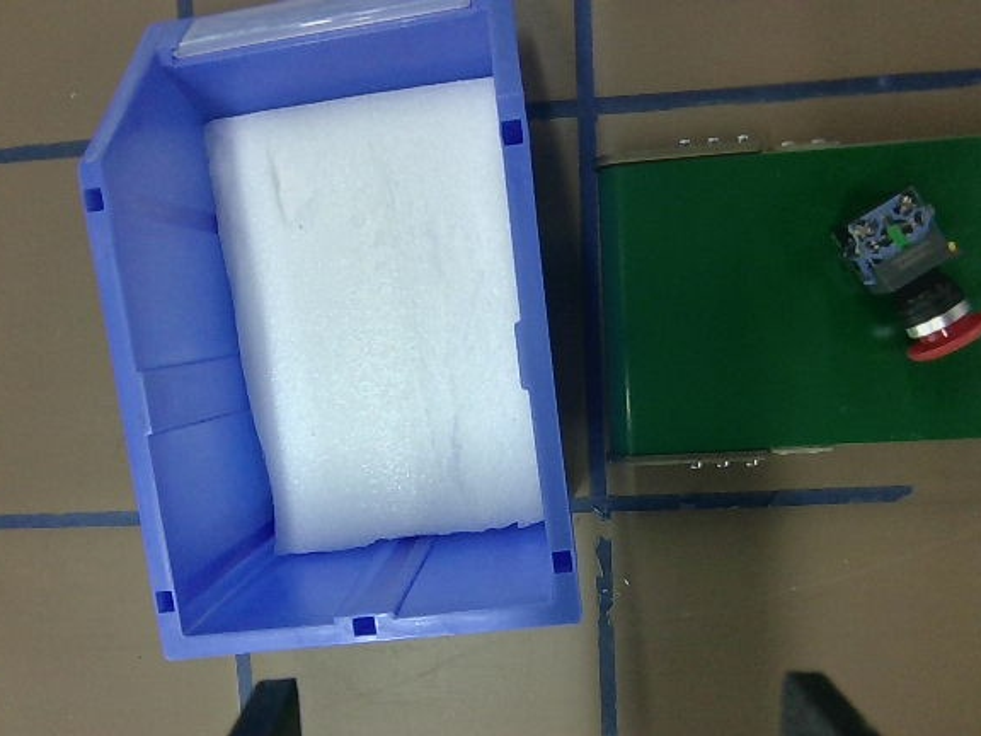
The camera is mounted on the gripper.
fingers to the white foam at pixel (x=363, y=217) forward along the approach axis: 12in
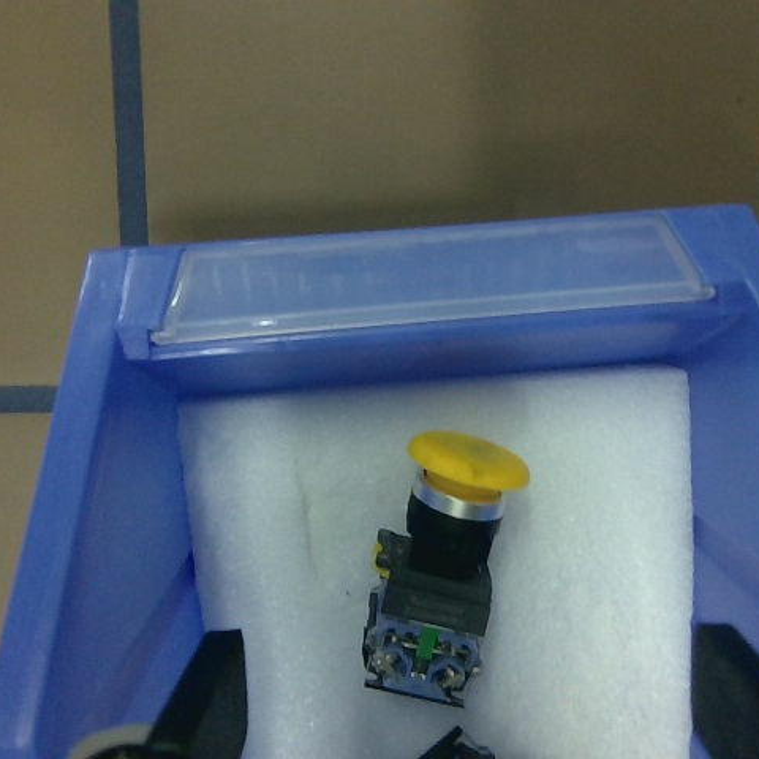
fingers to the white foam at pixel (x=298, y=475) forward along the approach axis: 3in
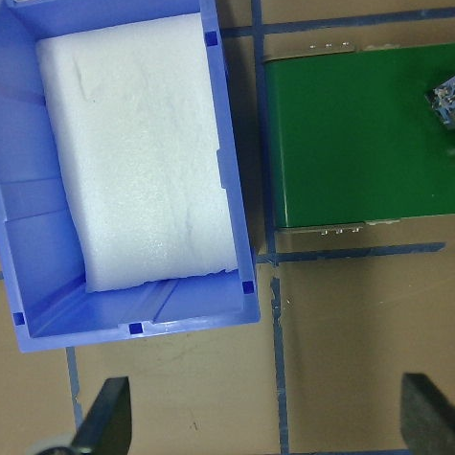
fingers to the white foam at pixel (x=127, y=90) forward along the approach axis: 12in
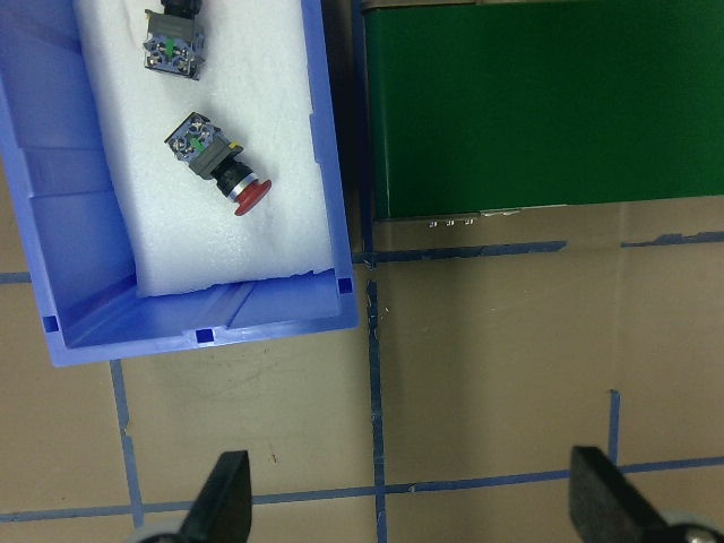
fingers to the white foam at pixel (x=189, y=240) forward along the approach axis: 11in
